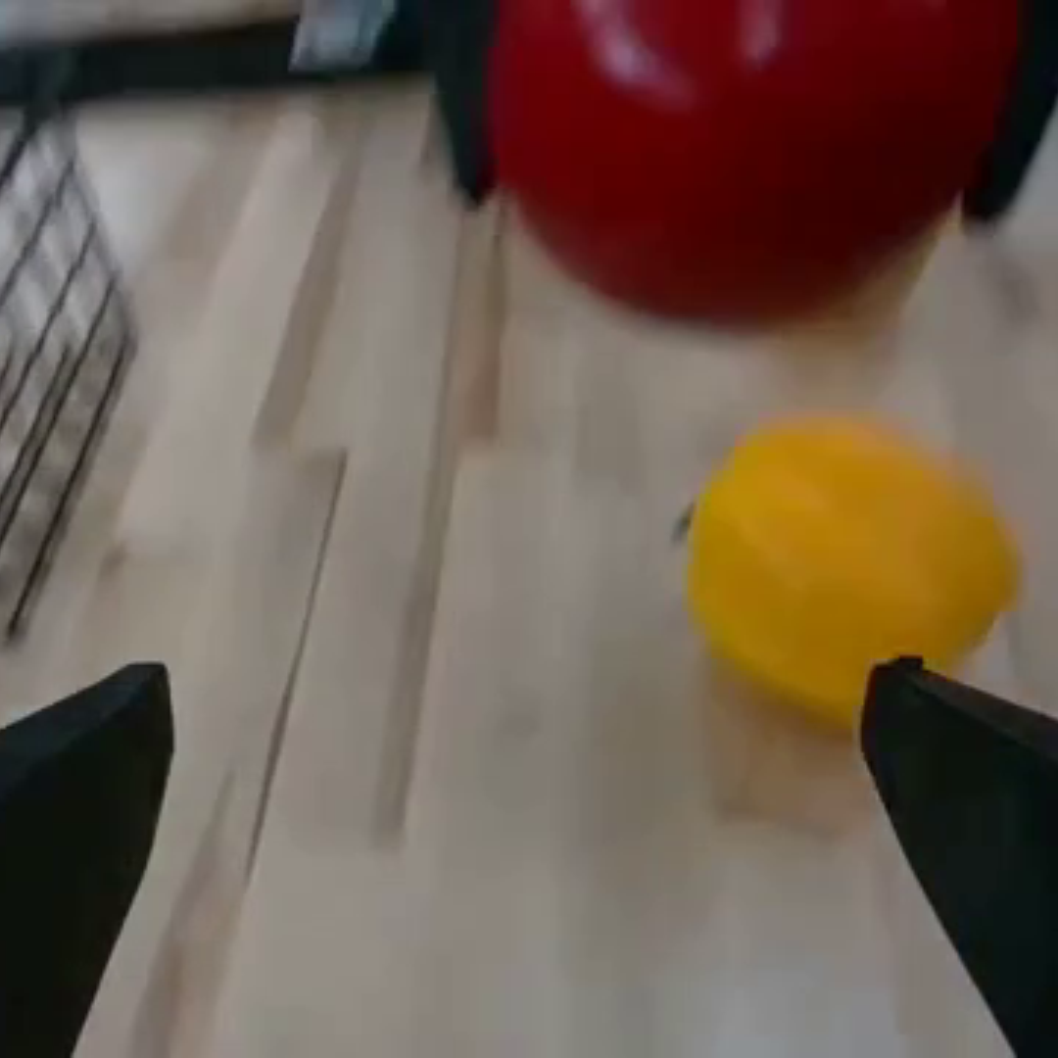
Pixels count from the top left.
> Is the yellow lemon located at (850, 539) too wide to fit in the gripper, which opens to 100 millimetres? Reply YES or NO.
NO.
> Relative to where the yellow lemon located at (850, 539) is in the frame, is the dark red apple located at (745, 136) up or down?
Up.
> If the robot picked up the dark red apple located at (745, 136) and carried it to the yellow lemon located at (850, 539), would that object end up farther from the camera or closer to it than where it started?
Farther.
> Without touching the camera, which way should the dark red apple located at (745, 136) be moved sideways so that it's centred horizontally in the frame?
Left.
